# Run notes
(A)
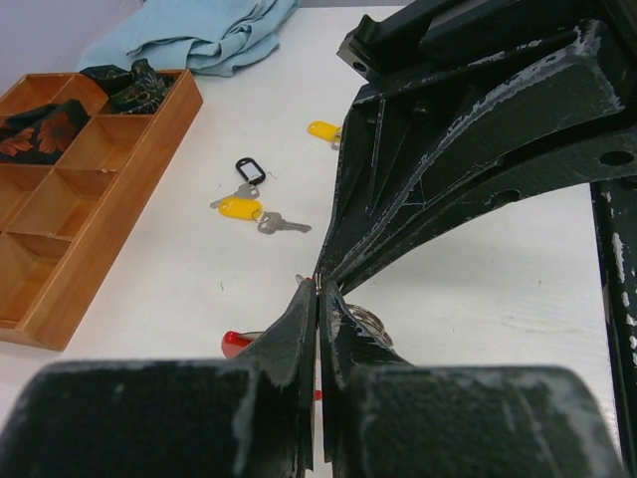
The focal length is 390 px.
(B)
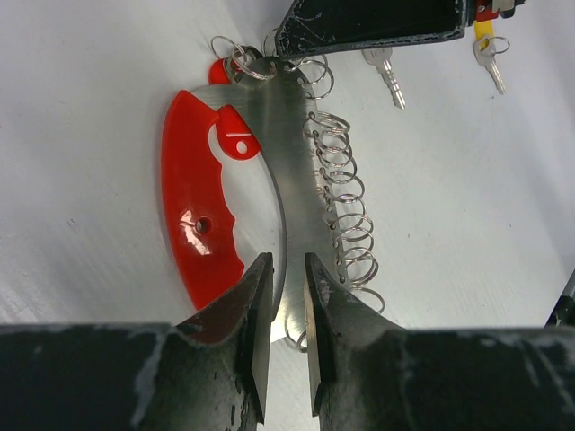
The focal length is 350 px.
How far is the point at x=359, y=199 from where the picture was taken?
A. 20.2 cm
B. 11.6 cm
A.

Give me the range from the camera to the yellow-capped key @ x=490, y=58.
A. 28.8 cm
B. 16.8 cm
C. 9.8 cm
A.

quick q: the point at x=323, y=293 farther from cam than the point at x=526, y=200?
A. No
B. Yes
A.

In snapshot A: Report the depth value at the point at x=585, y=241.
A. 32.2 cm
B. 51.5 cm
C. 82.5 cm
A.

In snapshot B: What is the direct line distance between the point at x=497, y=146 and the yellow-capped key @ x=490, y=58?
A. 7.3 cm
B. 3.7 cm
A.

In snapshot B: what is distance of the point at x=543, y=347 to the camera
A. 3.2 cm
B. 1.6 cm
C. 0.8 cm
A.

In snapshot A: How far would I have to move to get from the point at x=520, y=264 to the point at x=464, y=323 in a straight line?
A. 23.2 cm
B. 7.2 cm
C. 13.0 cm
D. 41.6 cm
B.

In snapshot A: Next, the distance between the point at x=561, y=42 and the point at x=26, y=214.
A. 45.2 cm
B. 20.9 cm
A.

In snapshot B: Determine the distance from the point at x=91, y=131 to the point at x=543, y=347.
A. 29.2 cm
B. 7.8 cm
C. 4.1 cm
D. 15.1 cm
D.

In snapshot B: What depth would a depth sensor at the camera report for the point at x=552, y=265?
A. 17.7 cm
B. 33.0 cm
B.

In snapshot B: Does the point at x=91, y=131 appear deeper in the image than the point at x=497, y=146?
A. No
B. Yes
A.

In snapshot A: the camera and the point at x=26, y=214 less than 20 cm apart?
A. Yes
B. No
B.

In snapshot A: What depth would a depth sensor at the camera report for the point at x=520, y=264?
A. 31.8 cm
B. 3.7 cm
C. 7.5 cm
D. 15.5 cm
A.

